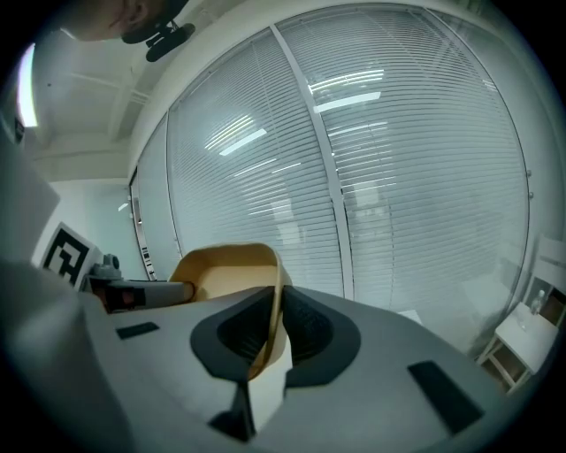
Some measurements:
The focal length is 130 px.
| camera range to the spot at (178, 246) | 86.3 cm. |
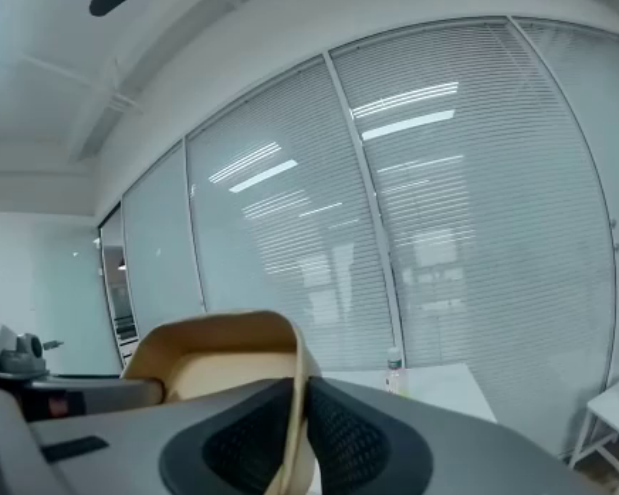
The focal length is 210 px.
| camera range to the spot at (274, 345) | 14.1 cm. |
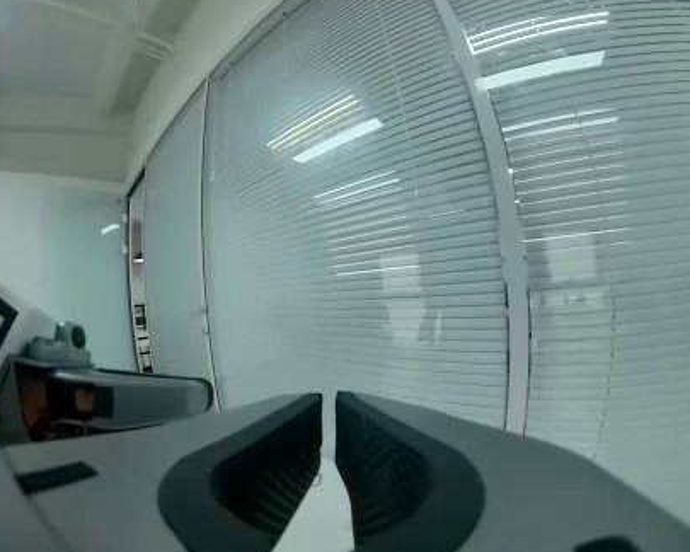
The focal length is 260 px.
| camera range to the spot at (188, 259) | 111.2 cm. |
